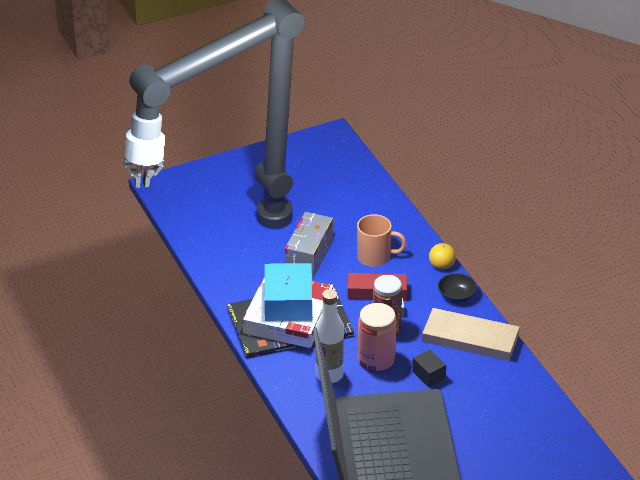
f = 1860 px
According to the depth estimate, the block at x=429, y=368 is 4.0 m from the camera.
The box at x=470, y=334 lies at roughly 4.1 m from the camera.
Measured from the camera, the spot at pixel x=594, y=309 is 5.3 m away.
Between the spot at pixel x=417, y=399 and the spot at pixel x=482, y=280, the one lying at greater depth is the spot at pixel x=482, y=280.
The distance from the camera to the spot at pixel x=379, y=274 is 4.2 m.
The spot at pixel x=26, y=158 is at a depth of 5.9 m.
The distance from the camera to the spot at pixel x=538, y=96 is 6.1 m.
